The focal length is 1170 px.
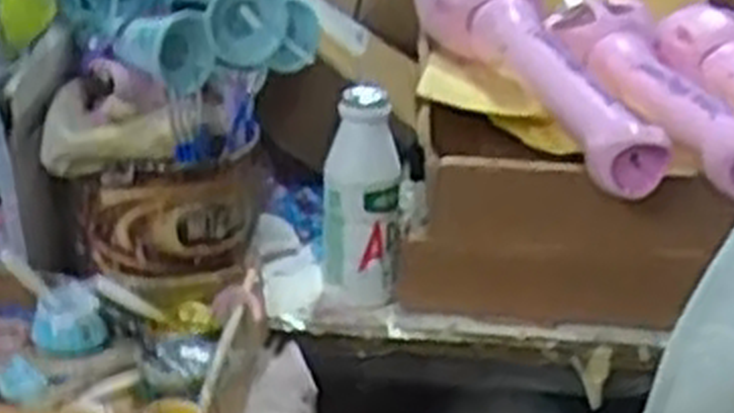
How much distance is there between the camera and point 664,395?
0.867ft

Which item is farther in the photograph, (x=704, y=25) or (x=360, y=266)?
(x=704, y=25)

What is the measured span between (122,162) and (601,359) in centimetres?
33.4

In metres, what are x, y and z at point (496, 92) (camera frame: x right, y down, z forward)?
(0.103, -0.092, 0.974)

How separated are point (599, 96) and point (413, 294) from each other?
17.6cm

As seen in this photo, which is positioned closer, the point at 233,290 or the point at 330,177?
the point at 233,290

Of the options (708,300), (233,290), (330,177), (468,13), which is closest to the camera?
(708,300)

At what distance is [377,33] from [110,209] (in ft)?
1.348

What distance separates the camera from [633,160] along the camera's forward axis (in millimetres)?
727

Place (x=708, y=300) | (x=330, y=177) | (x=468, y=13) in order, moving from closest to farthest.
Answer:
(x=708, y=300) < (x=330, y=177) < (x=468, y=13)

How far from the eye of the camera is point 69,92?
2.414ft

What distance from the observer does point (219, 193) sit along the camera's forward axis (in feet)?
2.436

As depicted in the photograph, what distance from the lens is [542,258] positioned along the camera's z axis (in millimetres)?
780

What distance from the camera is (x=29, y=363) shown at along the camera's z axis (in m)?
0.683

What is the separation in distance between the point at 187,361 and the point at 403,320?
6.98 inches

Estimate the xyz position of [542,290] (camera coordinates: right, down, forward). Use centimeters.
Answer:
(11.5, 5.6, 78.6)

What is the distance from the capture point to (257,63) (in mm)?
747

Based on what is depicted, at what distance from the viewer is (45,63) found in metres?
0.743

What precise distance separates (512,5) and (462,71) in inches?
2.61

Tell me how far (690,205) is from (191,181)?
31.6 cm

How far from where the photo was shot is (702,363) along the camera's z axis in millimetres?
261

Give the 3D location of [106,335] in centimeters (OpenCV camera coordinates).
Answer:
(-16.4, 8.0, 71.8)

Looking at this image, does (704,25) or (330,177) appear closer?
(330,177)
